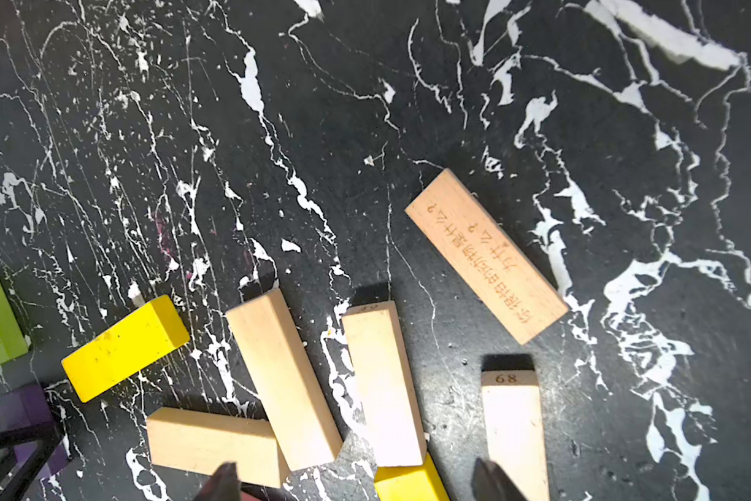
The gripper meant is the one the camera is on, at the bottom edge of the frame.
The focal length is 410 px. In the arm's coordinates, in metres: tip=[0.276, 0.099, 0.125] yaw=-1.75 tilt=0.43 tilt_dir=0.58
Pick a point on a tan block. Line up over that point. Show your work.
Tan block: pixel (372, 322)
Going straight down, the gripper lands at: (434, 321)
Gap right in the image ≈ -0.028 m
Gap up in the image ≈ 0.002 m
Image right, in the arm's axes = (cos(yaw), sin(yaw)) = (cos(-1.75), sin(-1.75)) = (-0.178, -0.984)
Image up, in the arm's axes = (-sin(yaw), cos(yaw)) = (0.984, -0.178)
Move = gap right × image right + gap up × image up = -0.028 × (-0.178, -0.984) + 0.002 × (0.984, -0.178) = (0.007, 0.027) m
Target = tip + move = (0.276, 0.099) + (0.007, 0.027) = (0.283, 0.126) m
Length of the move = √(0.007² + 0.027²) = 0.028 m
Lined up before moving (within 0.02 m)? 0.028 ≥ 0.02, so no
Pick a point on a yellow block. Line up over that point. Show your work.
Yellow block: pixel (151, 331)
Going straight down, the gripper lands at: (434, 321)
Gap right in the image ≈ -0.161 m
Gap up in the image ≈ -0.017 m
Image right, in the arm's axes = (cos(yaw), sin(yaw)) = (cos(-1.75), sin(-1.75)) = (-0.178, -0.984)
Image up, in the arm's axes = (-sin(yaw), cos(yaw)) = (0.984, -0.178)
Move = gap right × image right + gap up × image up = -0.161 × (-0.178, -0.984) + (-0.017) × (0.984, -0.178) = (0.012, 0.161) m
Target = tip + move = (0.276, 0.099) + (0.012, 0.161) = (0.288, 0.260) m
Length of the move = √(0.012² + 0.161²) = 0.161 m
Lined up before moving (within 0.02 m)? 0.161 ≥ 0.02, so no
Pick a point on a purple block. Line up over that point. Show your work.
Purple block: pixel (24, 408)
Going straight down, the gripper lands at: (434, 321)
Gap right in the image ≈ -0.273 m
Gap up in the image ≈ -0.080 m
Image right, in the arm's axes = (cos(yaw), sin(yaw)) = (cos(-1.75), sin(-1.75)) = (-0.178, -0.984)
Image up, in the arm's axes = (-sin(yaw), cos(yaw)) = (0.984, -0.178)
Move = gap right × image right + gap up × image up = -0.273 × (-0.178, -0.984) + (-0.080) × (0.984, -0.178) = (-0.030, 0.283) m
Target = tip + move = (0.276, 0.099) + (-0.030, 0.283) = (0.246, 0.382) m
Length of the move = √((-0.030)² + 0.283²) = 0.285 m
Lined up before moving (within 0.02 m)? 0.285 ≥ 0.02, so no
